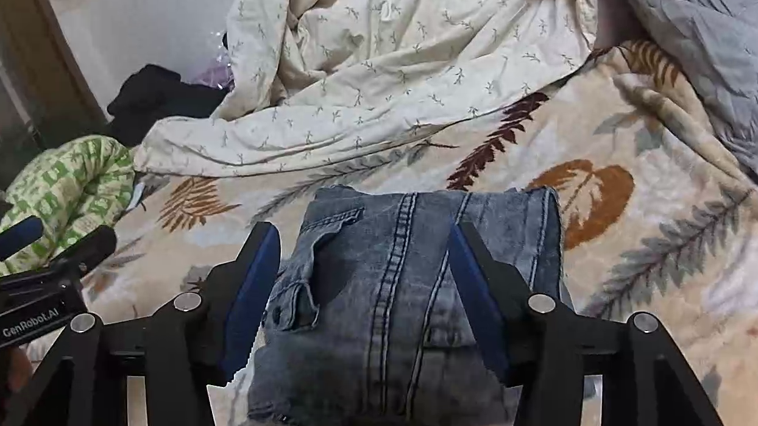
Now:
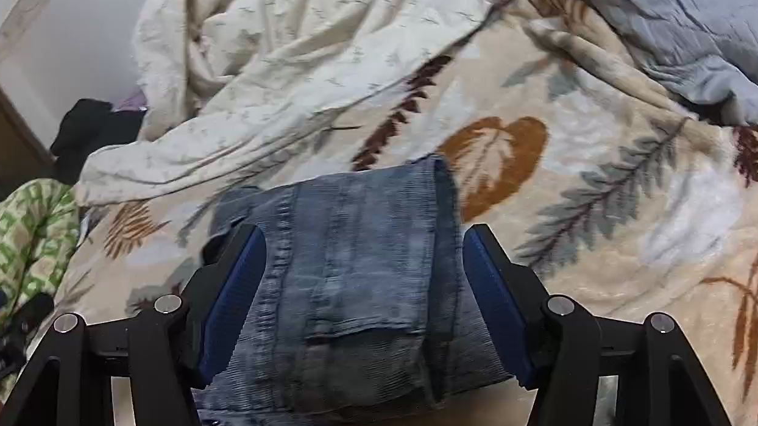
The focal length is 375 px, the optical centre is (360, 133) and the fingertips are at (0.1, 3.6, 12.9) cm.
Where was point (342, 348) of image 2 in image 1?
[457, 358]
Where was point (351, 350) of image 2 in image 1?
[466, 360]
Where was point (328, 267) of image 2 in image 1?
[441, 279]
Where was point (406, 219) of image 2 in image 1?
[519, 243]
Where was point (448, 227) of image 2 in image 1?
[552, 257]
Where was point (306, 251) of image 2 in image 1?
[419, 260]
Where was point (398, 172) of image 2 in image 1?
[514, 198]
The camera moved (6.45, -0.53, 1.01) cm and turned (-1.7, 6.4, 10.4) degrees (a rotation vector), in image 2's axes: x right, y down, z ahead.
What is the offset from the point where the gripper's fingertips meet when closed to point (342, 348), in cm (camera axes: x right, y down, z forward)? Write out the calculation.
Same point in image 1: (457, 358)
Lens distortion: too large to triangulate
Estimated depth ≈ 17.4 cm
Right of the camera ≈ -1.0 cm
Down from the camera ≈ 11.4 cm
From the fingertips = (right, down, depth) - fingertips = (-1.0, 11.4, 17.4) - (0.1, 3.6, 12.9) = (-1.1, 7.8, 4.5) cm
Between the fingers? no
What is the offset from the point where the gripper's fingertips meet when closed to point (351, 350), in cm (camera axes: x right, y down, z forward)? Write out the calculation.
Same point in image 1: (466, 360)
Lens distortion: too large to triangulate
Estimated depth ≈ 17.2 cm
Right of the camera ≈ -0.4 cm
Down from the camera ≈ 11.3 cm
From the fingertips = (right, down, depth) - fingertips = (-0.4, 11.3, 17.2) - (0.1, 3.6, 12.9) = (-0.5, 7.7, 4.3) cm
Between the fingers? no
